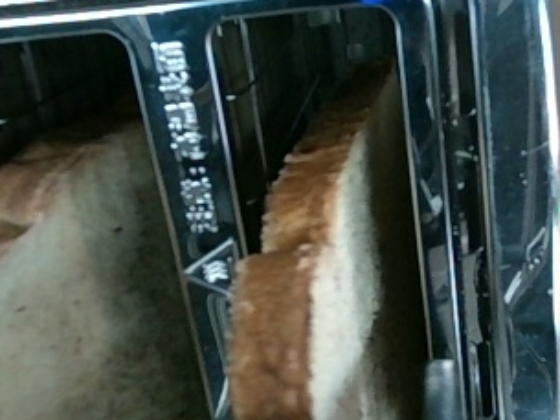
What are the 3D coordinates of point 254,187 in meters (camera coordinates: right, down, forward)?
(-0.005, -0.005, 0.156)

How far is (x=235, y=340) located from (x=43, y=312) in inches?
1.87

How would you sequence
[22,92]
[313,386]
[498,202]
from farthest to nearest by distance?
[22,92] → [498,202] → [313,386]

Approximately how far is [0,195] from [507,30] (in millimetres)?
105

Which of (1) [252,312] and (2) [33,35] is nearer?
(1) [252,312]

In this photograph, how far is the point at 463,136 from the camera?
136 mm

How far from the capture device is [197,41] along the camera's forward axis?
13.7cm

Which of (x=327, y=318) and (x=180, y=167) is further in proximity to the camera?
(x=180, y=167)

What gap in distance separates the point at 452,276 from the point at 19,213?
0.087m

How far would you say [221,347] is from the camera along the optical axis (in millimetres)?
164

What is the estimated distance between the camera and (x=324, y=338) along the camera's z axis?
0.116 m

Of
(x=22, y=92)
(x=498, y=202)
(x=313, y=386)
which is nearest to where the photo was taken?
(x=313, y=386)

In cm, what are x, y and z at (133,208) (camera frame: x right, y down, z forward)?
(-3.3, -0.1, 17.1)

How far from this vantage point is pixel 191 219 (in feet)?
0.498

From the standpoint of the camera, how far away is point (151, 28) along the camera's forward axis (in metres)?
0.136

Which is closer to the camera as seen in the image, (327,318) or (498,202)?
(327,318)

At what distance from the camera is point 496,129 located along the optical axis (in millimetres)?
134

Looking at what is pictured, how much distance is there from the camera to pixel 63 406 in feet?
0.494

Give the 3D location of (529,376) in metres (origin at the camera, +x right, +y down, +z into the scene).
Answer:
(0.056, 0.038, 0.158)

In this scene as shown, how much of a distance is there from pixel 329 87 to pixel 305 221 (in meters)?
0.057

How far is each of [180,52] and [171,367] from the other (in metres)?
0.081

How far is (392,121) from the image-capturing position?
15.0 cm
